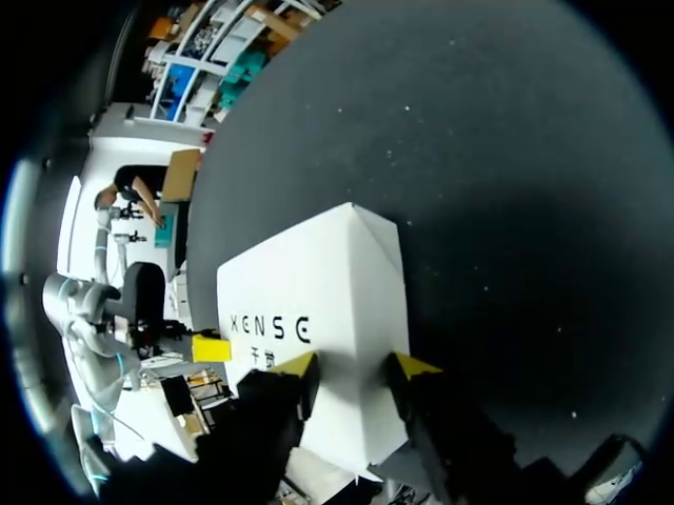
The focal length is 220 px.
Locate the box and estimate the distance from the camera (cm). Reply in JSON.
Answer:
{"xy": [316, 283], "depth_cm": 10.9}

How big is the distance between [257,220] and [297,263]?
160mm

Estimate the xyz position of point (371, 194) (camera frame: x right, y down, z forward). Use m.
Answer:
(0.013, -0.051, 0.142)

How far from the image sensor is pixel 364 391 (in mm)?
93

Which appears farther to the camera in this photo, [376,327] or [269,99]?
[269,99]

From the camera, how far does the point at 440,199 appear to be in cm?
11.2

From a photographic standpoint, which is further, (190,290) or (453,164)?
(190,290)

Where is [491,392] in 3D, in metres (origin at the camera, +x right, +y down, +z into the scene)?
(0.076, 0.068, 0.090)

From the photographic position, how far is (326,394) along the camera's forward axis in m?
0.102

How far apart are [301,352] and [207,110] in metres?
3.613

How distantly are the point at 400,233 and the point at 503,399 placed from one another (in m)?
0.117

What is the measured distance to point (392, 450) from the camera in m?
0.098

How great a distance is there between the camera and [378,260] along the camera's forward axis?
10.9 centimetres

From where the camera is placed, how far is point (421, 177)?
4.69 inches

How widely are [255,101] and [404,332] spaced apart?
45.8cm

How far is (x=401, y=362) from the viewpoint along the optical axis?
0.093 m

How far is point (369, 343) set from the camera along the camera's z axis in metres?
0.098

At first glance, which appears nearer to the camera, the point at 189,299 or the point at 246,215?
the point at 246,215
